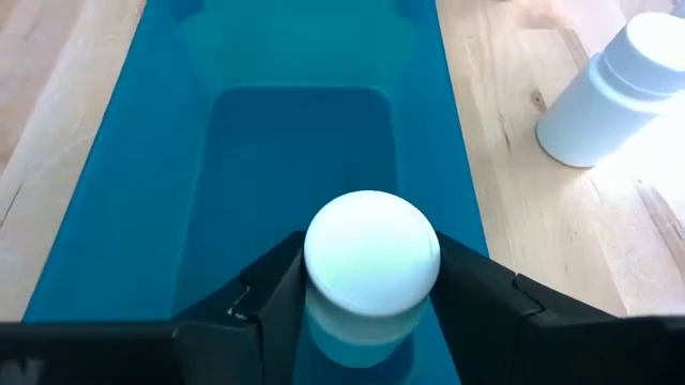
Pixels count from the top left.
Question: I need to line up with the smooth round-capped white pill bottle @ (373,257). How far sideways? Measure in centimeters.
Answer: left: 0.2 cm

Question: Please say distance from gripper finger tip until the glossy teal basket @ (127,203). Measure in centimeters.
Answer: around 9.2 cm

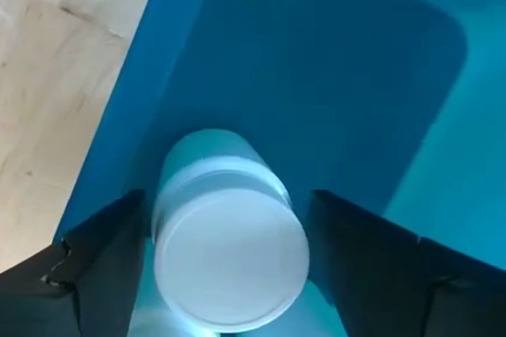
Question: I need to line up with the white pill bottle @ (228,229). How far sideways? Measure in centimeters.
Answer: left: 0.4 cm

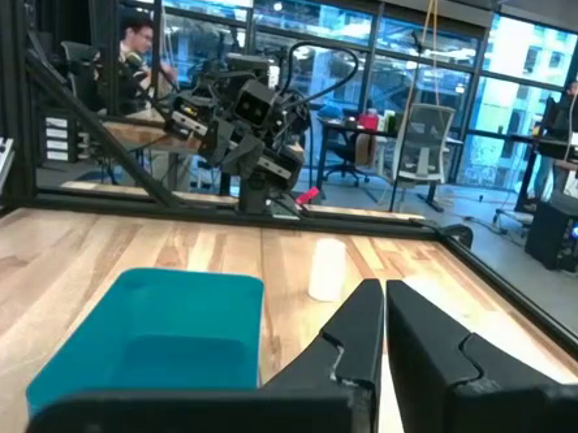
Question: I need to line up with the basket @ (151,343). How far sideways? Measure in centimeters.
Answer: left: 19.5 cm

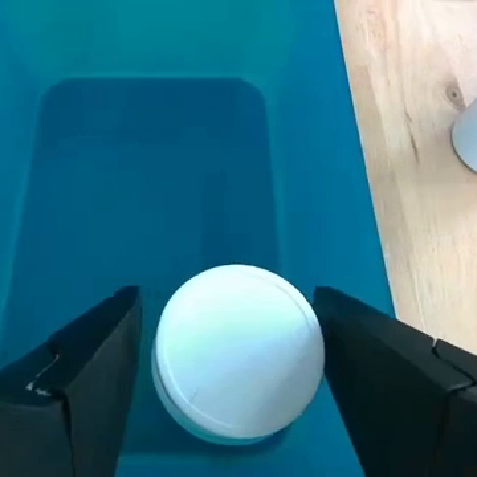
Question: I need to line up with the teal basket @ (153,158). How far sideways? Measure in centimeters.
Answer: left: 2.9 cm

